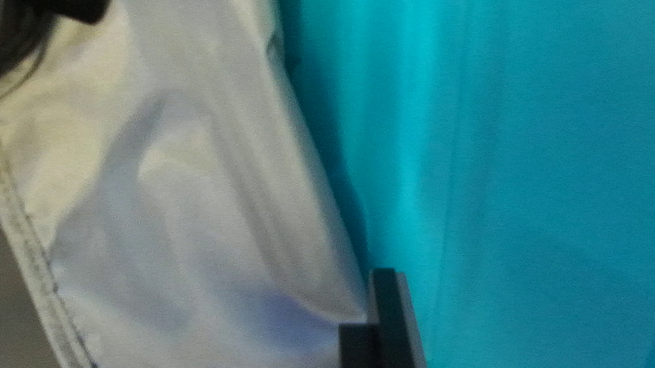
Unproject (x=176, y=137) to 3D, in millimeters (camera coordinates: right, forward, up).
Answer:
(-63, 283, 19)

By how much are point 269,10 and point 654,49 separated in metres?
0.13

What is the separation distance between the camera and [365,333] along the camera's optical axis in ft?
0.42

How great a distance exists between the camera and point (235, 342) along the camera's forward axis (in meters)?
0.28

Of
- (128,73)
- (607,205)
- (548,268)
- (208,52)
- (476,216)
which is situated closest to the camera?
(607,205)

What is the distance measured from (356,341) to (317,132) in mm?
174

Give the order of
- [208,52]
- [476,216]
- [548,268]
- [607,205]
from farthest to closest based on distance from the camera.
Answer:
[208,52] → [476,216] → [548,268] → [607,205]

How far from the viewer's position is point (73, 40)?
0.935ft

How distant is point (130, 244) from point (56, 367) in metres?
0.42

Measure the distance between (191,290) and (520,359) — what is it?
136mm

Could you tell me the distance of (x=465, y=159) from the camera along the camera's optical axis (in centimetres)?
22.8

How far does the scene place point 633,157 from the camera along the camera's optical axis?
176 mm

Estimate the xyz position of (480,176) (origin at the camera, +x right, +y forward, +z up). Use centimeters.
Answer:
(5.1, 22.4, 0.2)

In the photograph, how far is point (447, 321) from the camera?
0.26m

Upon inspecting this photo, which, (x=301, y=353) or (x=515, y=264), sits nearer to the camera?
(x=515, y=264)

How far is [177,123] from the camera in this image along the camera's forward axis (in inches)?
11.07

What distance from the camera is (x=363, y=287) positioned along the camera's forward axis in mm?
291

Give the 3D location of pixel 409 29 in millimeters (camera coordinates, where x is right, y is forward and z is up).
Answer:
(28, 232, 52)

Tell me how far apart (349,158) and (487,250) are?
0.08 m

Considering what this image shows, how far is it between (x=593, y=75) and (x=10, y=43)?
0.737 ft

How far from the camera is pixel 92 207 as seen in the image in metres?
0.30

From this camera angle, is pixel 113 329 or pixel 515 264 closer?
pixel 515 264

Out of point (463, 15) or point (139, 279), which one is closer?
point (463, 15)
